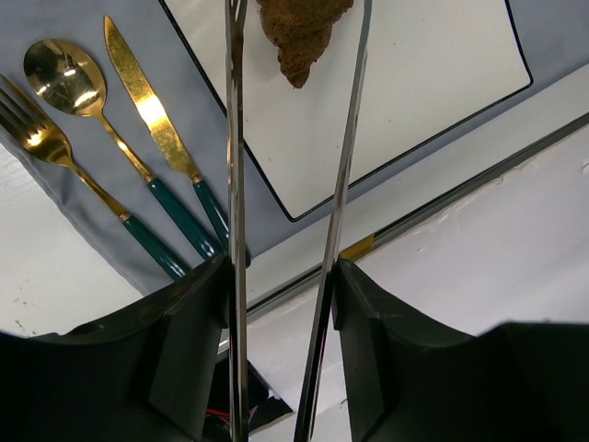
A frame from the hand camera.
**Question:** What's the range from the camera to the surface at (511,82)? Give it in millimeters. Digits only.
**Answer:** 273

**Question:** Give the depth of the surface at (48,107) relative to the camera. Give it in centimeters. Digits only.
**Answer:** 22.9

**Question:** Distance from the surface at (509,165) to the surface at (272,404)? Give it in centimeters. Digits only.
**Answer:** 32.6

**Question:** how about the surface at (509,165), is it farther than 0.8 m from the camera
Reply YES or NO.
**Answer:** NO.

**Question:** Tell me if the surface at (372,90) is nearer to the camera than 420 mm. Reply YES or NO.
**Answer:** YES.

